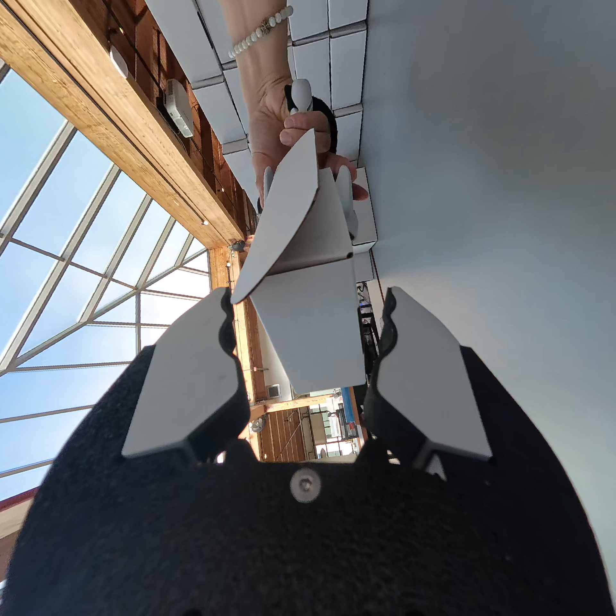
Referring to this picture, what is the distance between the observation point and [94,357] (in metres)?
4.912

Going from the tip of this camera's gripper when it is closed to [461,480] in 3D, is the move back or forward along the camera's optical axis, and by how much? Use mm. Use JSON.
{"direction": "back", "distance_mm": 90}

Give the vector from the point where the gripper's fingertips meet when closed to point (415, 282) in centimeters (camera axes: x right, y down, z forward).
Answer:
(15.2, -2.5, 22.1)

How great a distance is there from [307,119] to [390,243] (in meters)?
0.260

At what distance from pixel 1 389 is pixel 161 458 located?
5.735 metres

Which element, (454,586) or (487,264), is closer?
(454,586)

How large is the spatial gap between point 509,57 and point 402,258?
266 mm

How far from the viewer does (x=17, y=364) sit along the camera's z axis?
3863 mm

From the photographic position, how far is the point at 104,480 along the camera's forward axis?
0.173ft

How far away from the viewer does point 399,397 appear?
0.070m

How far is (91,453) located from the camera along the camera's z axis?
0.189 ft

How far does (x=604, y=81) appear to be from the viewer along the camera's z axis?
10.5cm

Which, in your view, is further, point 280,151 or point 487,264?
point 280,151

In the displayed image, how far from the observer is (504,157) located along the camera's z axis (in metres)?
0.163

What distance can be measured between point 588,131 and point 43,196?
5.761 m

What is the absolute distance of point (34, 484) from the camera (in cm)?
371.1

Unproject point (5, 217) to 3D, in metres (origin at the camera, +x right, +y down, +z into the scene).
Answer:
(-4.119, -1.233, 3.517)

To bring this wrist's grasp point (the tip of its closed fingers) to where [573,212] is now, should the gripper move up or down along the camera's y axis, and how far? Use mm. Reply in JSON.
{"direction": "up", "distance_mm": 36}

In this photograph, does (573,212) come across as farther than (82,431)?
Yes

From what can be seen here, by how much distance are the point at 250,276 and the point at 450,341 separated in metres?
0.091

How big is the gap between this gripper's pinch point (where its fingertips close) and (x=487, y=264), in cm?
15.0

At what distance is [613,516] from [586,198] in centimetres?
16.3

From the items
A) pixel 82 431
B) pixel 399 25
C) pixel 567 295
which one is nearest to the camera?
pixel 82 431

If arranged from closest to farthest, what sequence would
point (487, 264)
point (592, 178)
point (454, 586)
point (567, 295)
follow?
1. point (454, 586)
2. point (592, 178)
3. point (567, 295)
4. point (487, 264)

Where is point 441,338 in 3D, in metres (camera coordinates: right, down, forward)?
(0.047, 0.011, 0.090)

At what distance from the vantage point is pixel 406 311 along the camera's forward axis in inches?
4.07

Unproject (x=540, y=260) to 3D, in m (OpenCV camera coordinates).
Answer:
(0.135, -0.028, 0.150)
